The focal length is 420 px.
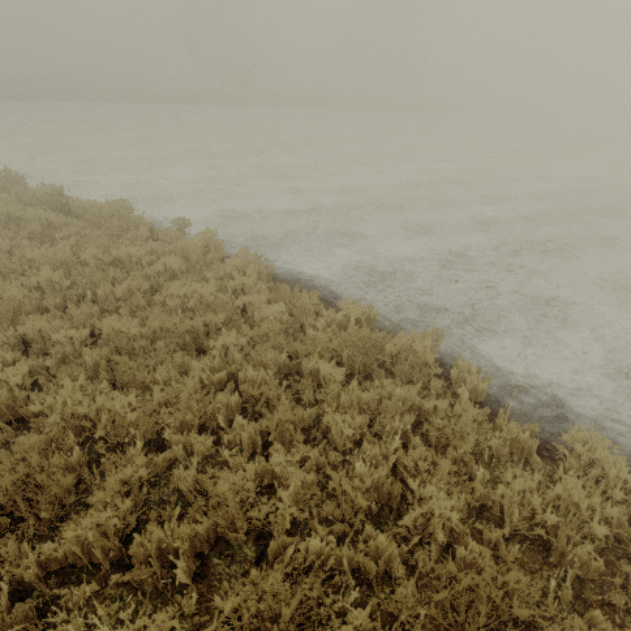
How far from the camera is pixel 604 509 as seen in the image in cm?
367

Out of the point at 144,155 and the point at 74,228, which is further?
the point at 144,155

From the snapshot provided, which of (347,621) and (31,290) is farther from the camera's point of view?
(31,290)

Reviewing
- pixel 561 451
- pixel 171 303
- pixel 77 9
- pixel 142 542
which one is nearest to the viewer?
pixel 142 542

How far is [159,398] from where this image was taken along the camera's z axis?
489 centimetres

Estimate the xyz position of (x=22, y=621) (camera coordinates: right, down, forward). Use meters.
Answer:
(-2.03, 2.14, 3.08)

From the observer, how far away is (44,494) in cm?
370

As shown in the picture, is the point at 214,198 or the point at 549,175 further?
the point at 549,175

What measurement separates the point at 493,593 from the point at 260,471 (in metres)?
2.27

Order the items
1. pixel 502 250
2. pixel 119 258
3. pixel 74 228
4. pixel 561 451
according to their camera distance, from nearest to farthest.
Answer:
1. pixel 561 451
2. pixel 119 258
3. pixel 74 228
4. pixel 502 250

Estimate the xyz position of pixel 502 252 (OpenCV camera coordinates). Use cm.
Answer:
(464, -156, 998)

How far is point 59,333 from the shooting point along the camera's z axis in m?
6.04

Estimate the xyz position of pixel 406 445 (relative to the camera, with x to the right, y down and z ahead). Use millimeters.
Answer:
(1021, 1451, 4590)

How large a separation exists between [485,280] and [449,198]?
686 cm

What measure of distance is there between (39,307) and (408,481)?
6284 mm

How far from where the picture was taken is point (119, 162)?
19.6 m

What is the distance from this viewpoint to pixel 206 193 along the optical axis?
14601mm

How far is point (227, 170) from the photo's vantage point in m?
18.5
